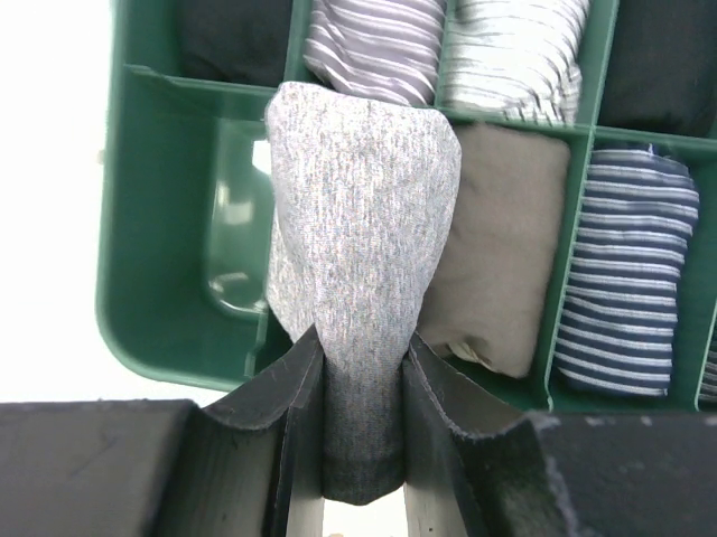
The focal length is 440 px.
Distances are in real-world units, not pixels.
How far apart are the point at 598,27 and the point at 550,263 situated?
0.091 metres

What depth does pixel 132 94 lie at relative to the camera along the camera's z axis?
6.57 inches

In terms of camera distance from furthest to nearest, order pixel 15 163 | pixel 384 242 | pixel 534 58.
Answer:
pixel 15 163 > pixel 534 58 > pixel 384 242

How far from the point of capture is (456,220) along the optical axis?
0.588 ft

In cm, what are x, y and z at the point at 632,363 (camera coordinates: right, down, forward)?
(11.0, 3.6, 18.1)

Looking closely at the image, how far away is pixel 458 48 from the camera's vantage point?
6.83 inches

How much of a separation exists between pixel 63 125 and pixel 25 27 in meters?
0.050

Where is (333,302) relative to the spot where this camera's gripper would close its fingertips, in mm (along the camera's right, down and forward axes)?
(-7, -11, -42)

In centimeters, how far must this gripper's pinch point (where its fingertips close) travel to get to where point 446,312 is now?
4.8

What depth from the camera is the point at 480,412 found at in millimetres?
74

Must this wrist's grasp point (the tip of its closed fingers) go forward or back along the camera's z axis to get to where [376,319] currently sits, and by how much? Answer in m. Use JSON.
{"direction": "back", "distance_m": 0.042}

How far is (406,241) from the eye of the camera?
0.357 ft

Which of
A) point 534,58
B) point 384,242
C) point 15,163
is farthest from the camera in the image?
point 15,163

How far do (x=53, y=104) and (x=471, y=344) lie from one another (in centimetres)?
25.4

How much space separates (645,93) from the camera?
17.0cm

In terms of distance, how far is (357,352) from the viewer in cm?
10.6

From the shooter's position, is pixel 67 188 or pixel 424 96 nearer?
pixel 424 96

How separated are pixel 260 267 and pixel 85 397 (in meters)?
0.139

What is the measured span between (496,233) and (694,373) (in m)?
0.102

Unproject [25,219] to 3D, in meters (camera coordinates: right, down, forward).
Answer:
(-0.194, -0.031, 0.246)

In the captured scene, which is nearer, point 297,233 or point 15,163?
point 297,233

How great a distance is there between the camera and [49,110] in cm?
23.9

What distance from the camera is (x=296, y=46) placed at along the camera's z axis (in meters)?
0.171

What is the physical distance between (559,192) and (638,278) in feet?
0.155

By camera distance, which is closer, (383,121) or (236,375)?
(383,121)

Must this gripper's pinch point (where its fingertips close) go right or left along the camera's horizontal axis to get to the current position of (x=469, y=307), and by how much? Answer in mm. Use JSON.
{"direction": "right", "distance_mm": 43}

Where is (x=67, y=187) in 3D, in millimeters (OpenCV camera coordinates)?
(-174, -51, 253)
